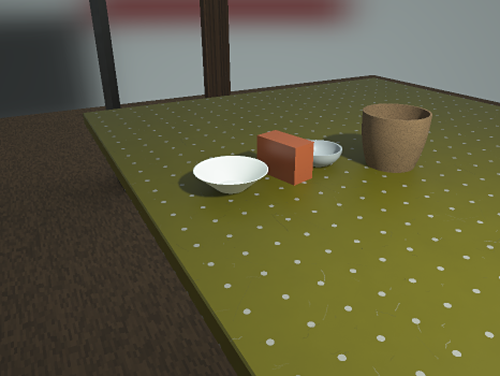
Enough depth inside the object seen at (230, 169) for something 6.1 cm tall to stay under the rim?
no
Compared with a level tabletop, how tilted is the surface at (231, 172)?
41 deg
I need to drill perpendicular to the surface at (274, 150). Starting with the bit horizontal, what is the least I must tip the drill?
0 deg
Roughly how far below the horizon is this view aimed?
25 deg
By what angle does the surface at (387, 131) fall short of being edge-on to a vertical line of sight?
3 deg
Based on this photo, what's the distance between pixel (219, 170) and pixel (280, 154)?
9.8 cm
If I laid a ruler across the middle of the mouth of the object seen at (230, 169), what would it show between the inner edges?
10.7 cm
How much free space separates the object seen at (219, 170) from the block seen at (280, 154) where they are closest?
1.9 cm
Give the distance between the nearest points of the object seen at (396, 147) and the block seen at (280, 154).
9.9 cm
